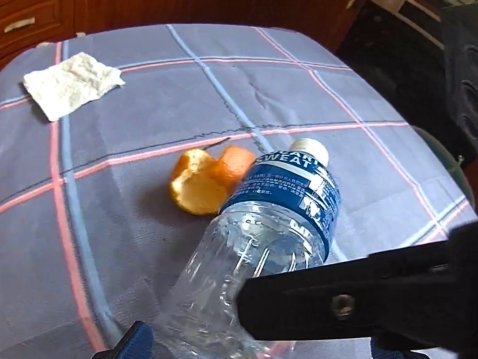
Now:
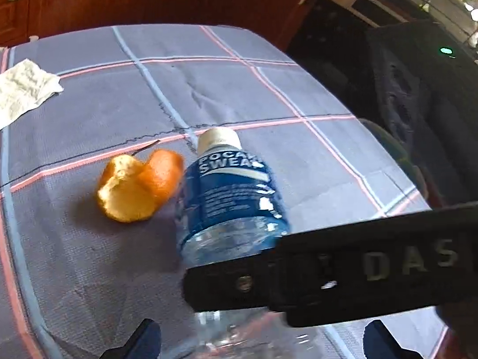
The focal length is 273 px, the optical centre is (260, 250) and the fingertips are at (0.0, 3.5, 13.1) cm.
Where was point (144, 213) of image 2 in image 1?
[217, 207]
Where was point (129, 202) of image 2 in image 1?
[202, 195]
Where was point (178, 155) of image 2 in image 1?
[250, 153]
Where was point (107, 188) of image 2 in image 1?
[180, 180]
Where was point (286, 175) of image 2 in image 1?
[349, 179]
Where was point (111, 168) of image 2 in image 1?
[185, 161]
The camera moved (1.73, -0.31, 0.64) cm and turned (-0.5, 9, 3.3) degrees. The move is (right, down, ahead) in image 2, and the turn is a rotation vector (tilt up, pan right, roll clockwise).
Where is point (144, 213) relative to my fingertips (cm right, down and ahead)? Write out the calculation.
Match in image 1: (217, 207)
Lens distortion: too large to triangulate
Depth ≈ 15.9 cm
Right of the camera ≈ -7.3 cm
Down from the camera ≈ -2.3 cm
Offset = (right, down, depth) - fingertips = (-7.3, -2.3, 15.9) - (0.0, 3.5, 13.1) = (-7.3, -5.8, 2.8) cm
Between the fingers? no
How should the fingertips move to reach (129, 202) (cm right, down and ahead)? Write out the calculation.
Match in image 1: (202, 195)
Lens distortion: too large to triangulate
Depth ≈ 15.4 cm
Right of the camera ≈ -8.2 cm
Down from the camera ≈ -3.0 cm
Offset = (right, down, depth) - fingertips = (-8.2, -3.0, 15.4) - (0.0, 3.5, 13.1) = (-8.2, -6.5, 2.3) cm
Between the fingers? no
